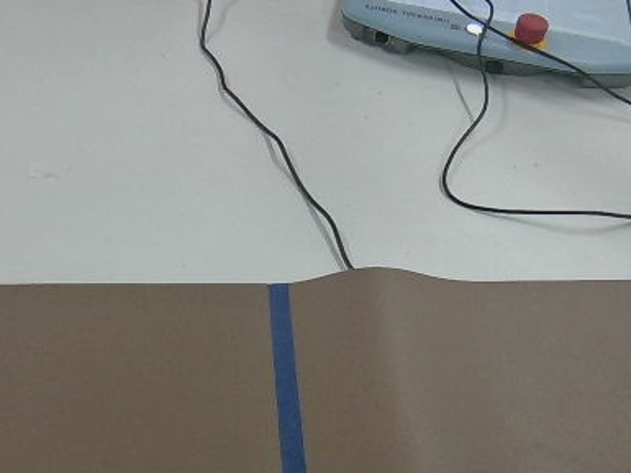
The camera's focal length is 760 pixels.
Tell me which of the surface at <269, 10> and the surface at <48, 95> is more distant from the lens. surface at <269, 10>
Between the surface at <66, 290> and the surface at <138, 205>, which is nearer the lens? surface at <66, 290>
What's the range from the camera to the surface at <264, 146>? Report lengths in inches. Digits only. 24.7
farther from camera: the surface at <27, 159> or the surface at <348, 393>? surface at <27, 159>
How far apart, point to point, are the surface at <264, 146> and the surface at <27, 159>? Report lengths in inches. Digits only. 7.2
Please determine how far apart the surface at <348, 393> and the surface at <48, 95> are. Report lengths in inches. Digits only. 16.6
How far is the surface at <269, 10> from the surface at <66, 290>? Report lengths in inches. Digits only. 18.9
